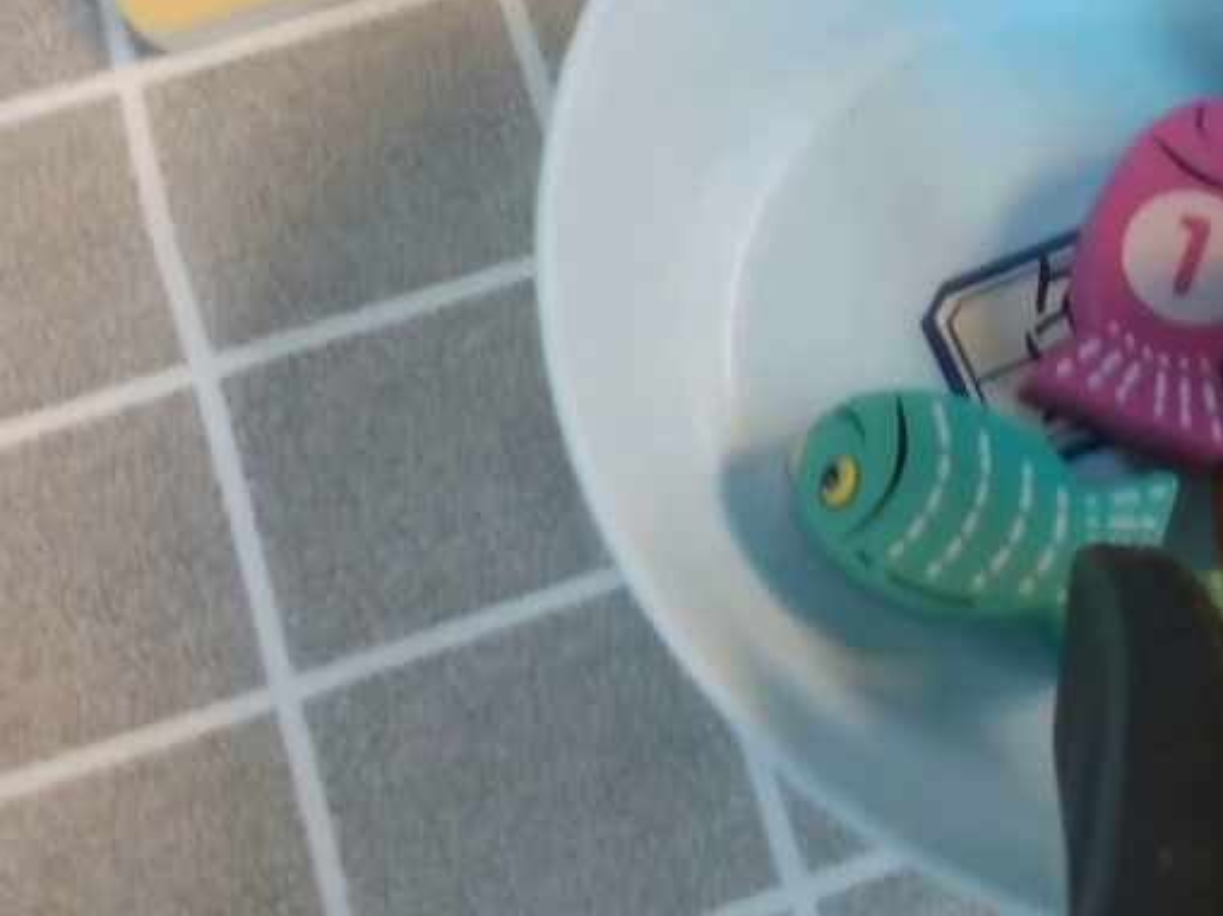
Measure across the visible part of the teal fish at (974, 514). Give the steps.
Real size ≈ 2.2 cm
Endpoints: (939, 614), (1009, 419)
Size in pixels = sqrt((1009 - 939)^2 + (614 - 419)^2) = 207 px
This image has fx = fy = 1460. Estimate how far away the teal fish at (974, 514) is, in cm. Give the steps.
Distance from the camera = focal length * real size / size in pixels = 1460 * 2.2 / 207 = 15.5 cm
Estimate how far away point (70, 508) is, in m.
0.166
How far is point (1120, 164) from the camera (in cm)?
16.4
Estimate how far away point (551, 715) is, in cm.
16.1
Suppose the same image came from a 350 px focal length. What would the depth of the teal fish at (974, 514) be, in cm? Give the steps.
Distance from the camera = focal length * real size / size in pixels = 350 * 2.2 / 207 = 3.7 cm
